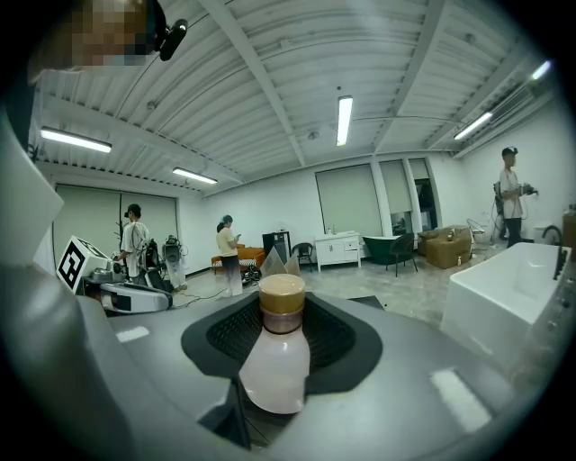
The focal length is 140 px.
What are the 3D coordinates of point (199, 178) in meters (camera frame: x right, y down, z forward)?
(-2.010, -1.153, 2.691)

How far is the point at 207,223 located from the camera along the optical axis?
4489 mm

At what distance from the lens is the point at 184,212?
3.760 meters

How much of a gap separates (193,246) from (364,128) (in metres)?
5.604

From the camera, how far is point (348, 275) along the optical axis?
7.951 feet

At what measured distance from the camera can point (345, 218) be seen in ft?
11.073

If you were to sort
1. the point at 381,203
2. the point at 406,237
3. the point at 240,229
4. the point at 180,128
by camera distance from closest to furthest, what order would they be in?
the point at 180,128 < the point at 406,237 < the point at 381,203 < the point at 240,229

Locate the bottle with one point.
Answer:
[274, 361]

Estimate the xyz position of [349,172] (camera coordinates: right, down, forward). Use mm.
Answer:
(1660, -1512, 3287)

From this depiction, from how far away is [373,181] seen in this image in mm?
3121

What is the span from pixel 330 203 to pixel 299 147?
1623 mm

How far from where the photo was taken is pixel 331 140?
2.525 meters

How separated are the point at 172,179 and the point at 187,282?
2862mm

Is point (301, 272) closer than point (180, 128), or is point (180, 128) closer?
point (180, 128)

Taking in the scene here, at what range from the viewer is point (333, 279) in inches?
94.60

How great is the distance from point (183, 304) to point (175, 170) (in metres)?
2.481

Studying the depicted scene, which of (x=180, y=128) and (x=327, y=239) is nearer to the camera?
(x=180, y=128)

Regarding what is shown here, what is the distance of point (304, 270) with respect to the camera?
3.173 metres
